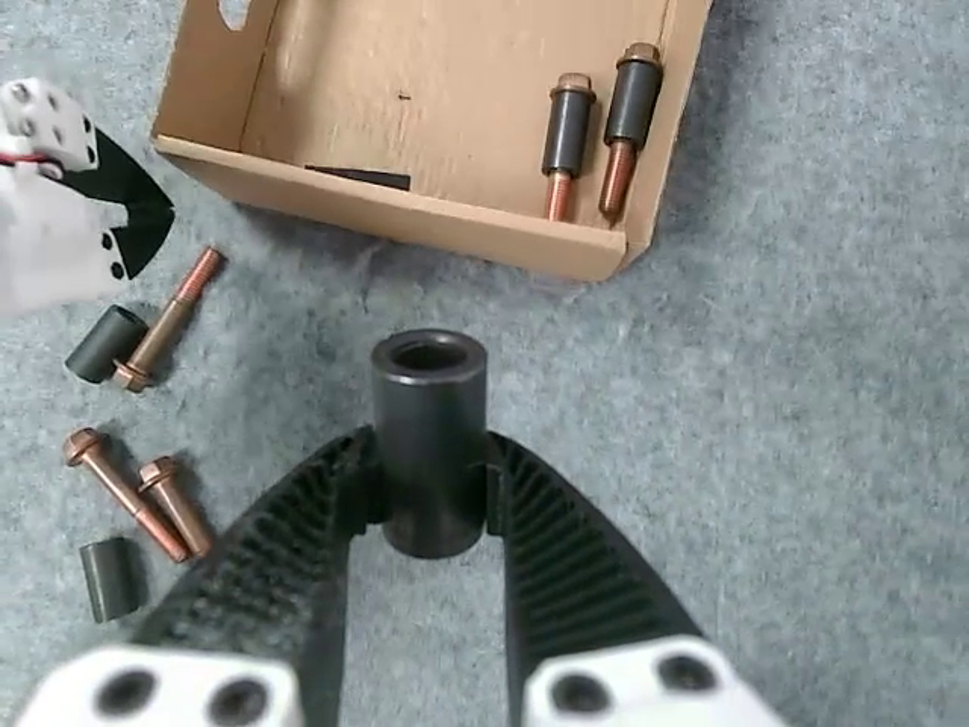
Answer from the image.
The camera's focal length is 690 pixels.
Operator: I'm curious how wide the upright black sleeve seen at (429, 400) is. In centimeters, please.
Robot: 2.0 cm
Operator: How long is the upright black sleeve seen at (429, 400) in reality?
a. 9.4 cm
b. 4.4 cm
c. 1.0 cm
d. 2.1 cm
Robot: b
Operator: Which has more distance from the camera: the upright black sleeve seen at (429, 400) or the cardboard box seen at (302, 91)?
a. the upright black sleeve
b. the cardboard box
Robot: b
